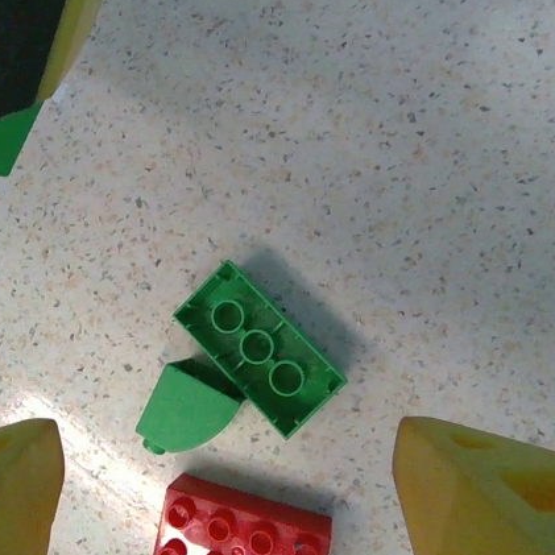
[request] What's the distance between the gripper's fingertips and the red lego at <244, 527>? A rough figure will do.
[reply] about 120 millimeters
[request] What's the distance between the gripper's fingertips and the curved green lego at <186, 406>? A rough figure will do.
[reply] about 99 millimeters
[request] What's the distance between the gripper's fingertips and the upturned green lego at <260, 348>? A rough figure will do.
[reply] about 110 millimeters
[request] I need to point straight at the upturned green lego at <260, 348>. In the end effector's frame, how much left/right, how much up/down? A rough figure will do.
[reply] right 14 millimeters; down 50 millimeters
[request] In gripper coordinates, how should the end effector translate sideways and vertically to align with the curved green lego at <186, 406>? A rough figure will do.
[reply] left 14 millimeters; down 62 millimeters
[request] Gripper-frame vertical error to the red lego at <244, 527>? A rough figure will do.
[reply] down 104 millimeters
